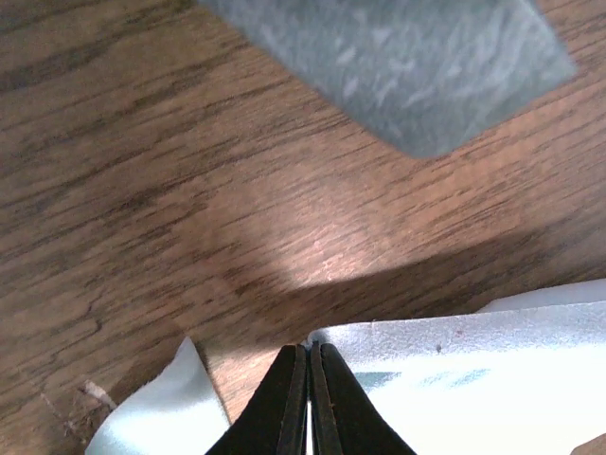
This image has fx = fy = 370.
**Question:** What's the camera depth reading for the spot at column 140, row 230 in cm? Roughly is fine.
**Answer:** Around 9 cm.

**Question:** Along the viewing direction, how far away is the spot at column 174, row 215 in cm? Roughly is fine.
**Answer:** Around 9 cm.

**Question:** Okay, the spot at column 27, row 172 versus the spot at column 496, row 226: which one's closer to the camera?
**Answer:** The spot at column 27, row 172.

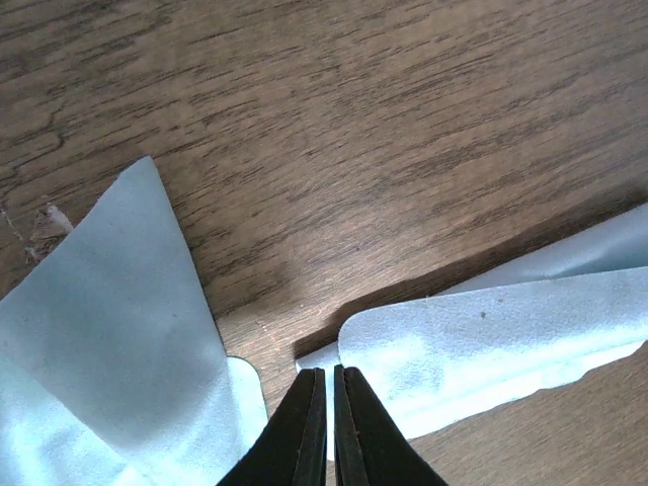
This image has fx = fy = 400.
**Question:** What's the camera depth reading for the spot at column 289, row 368 in cm? Roughly is fine.
**Answer:** Around 12 cm.

**Question:** Along the viewing direction, how far away is the spot at column 304, row 87 in cm? Roughly is fine.
**Answer:** Around 10 cm.

**Question:** Okay, the spot at column 128, row 21 versus the spot at column 539, row 347: which one's closer to the camera?
**Answer:** The spot at column 128, row 21.

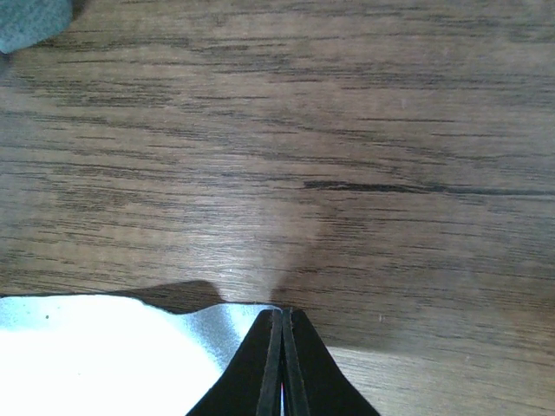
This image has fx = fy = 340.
**Question:** What's the camera depth reading for the spot at column 177, row 61 in cm? Roughly is fine.
**Answer:** Around 8 cm.

**Question:** Along the viewing direction, how far away is the spot at column 44, row 229 in cm? Roughly is fine.
**Answer:** Around 10 cm.

